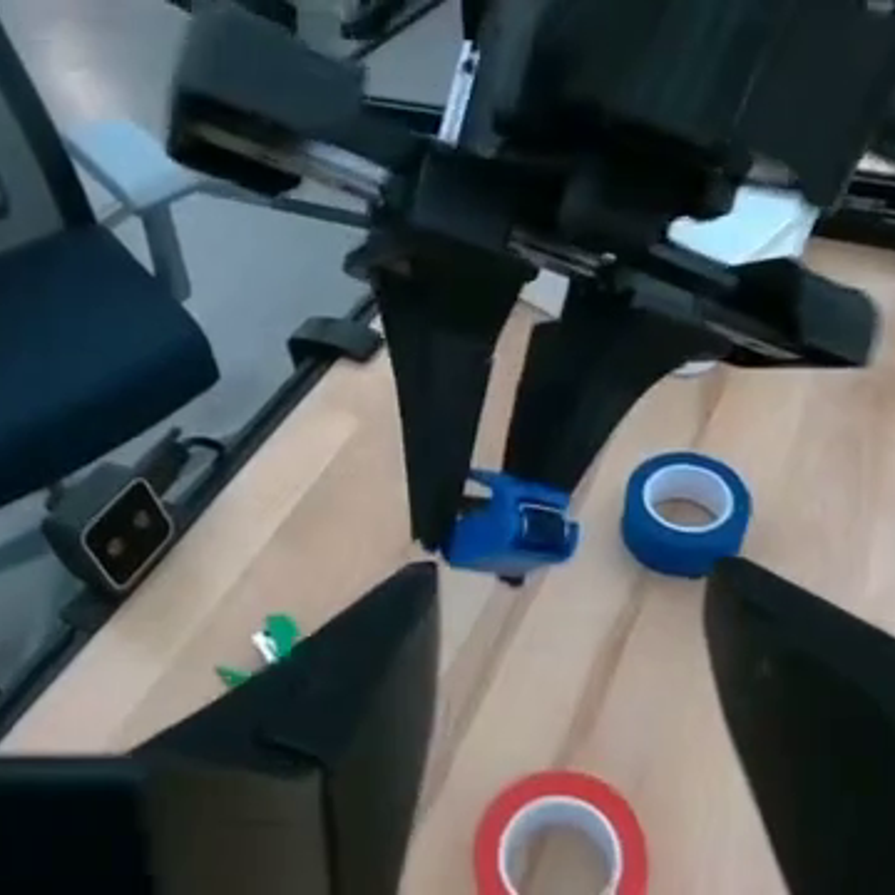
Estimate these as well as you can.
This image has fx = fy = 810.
**A card covers exactly one half of the image, left or right. Which half must it be if the blue tape roll seen at (674, 548) is showing? Format: JSON**
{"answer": "left"}

**Which side edge of the image is the blue tape roll seen at (674, 548) not close to, right or left? Format: JSON**
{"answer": "left"}

**If you crop this photo from the top edge downward, is the blue tape roll seen at (674, 548) the last of the two to be cut away, compared with the red roll seen at (570, 799)? Format: JSON**
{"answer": "no"}

